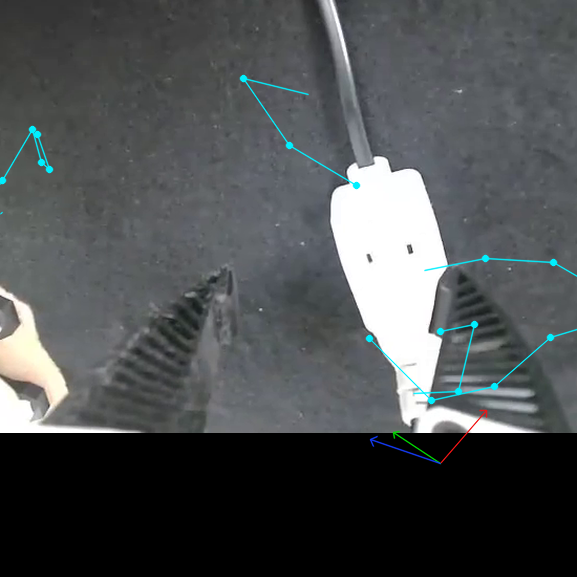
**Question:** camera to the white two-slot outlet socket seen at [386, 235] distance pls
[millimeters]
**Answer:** 140

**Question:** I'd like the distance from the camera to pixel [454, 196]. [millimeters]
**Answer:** 154

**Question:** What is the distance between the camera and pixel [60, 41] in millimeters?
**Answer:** 135

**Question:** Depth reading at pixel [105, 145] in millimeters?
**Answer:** 150

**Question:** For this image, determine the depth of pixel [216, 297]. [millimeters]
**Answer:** 118

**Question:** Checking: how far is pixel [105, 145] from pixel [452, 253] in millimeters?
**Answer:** 120

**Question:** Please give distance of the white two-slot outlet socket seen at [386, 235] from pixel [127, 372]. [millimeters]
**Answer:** 81

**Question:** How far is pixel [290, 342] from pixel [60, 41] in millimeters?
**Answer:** 131

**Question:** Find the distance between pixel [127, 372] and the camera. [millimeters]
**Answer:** 90

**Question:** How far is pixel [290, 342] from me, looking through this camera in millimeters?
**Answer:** 187

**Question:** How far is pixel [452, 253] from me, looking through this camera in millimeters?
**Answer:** 164

